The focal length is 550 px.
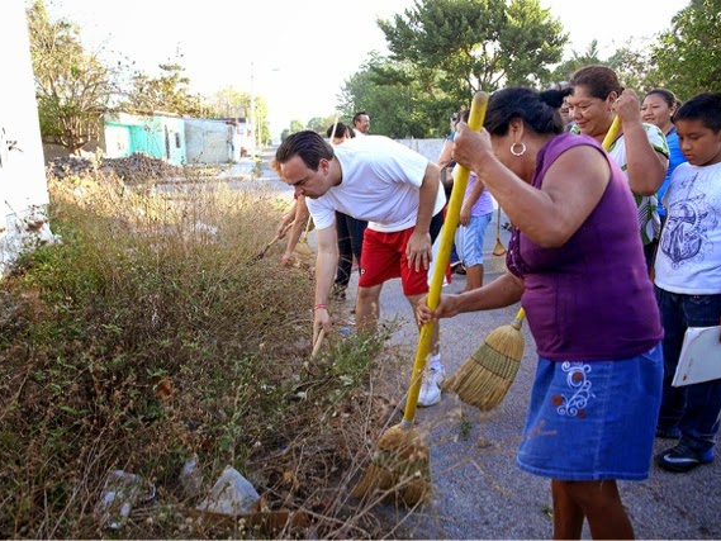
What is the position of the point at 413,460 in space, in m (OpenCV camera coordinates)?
(0.20, 0.71, 2.04)

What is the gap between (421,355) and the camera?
7.35ft

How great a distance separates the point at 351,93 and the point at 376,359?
63.9 metres

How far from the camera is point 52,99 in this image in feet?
61.2

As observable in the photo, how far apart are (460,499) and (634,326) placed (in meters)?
1.35

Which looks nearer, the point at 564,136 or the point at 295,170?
the point at 564,136

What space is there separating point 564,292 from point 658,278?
1629mm

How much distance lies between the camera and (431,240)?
11.0 ft

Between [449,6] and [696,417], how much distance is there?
27.2 metres

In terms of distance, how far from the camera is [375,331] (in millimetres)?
3258

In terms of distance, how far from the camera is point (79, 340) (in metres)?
2.91

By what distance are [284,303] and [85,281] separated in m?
1.37

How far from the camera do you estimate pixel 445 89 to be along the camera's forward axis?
28297 mm

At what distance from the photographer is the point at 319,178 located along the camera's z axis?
9.71 ft

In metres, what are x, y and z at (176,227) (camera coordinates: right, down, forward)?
(-1.46, -0.34, 4.35)

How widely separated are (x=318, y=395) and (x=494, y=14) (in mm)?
27777

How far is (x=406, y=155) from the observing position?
319 centimetres

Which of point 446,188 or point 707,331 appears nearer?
point 707,331

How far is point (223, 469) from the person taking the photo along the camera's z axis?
7.36 ft

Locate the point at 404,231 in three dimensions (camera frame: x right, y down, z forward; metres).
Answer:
(0.27, -0.24, 3.39)

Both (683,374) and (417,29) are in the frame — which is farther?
(417,29)

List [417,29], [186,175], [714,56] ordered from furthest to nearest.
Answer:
[417,29], [714,56], [186,175]

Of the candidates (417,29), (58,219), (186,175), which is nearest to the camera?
(186,175)
